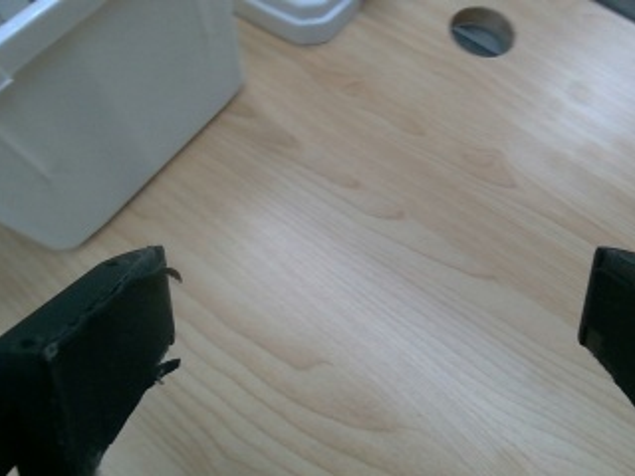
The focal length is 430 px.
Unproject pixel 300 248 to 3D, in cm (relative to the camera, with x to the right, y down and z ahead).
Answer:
(-0.9, 0.6, 25.1)

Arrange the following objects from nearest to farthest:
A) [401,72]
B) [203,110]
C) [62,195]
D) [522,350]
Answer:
[62,195] → [522,350] → [203,110] → [401,72]

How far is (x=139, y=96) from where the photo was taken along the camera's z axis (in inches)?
8.25

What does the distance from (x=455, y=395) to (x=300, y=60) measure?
0.776 ft

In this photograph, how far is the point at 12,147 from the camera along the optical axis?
0.551 ft

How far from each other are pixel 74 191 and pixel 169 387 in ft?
0.354

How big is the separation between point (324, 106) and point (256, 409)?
19.1 cm

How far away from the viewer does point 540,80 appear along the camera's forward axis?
297 mm

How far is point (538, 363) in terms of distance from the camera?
0.227 meters

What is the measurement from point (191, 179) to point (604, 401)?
0.868ft

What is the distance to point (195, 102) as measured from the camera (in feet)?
0.824

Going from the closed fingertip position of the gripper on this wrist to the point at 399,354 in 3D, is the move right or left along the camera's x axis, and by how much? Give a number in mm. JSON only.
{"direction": "right", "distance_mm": 30}

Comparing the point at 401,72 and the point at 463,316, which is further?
the point at 401,72

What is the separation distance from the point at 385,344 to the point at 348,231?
0.069 metres

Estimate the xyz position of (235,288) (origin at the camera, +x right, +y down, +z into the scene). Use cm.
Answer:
(-4.5, 2.8, 24.3)

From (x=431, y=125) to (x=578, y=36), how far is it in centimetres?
14.6

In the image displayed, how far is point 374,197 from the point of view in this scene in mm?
263

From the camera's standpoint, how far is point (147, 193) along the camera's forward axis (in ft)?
0.865

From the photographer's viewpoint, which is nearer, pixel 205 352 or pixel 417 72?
pixel 205 352

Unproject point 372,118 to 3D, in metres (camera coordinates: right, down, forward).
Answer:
(0.037, -0.079, 0.284)

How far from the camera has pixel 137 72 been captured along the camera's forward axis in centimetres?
20.0

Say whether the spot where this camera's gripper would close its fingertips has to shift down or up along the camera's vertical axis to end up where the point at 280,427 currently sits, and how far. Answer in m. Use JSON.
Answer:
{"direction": "down", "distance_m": 0.087}

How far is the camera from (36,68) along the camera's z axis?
0.156m

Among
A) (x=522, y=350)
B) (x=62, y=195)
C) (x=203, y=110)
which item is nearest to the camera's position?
(x=62, y=195)

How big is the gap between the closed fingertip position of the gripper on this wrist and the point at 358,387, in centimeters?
13.2

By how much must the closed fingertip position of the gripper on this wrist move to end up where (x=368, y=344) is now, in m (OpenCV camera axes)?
(0.013, 0.049, 0.120)

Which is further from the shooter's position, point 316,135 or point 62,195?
point 316,135
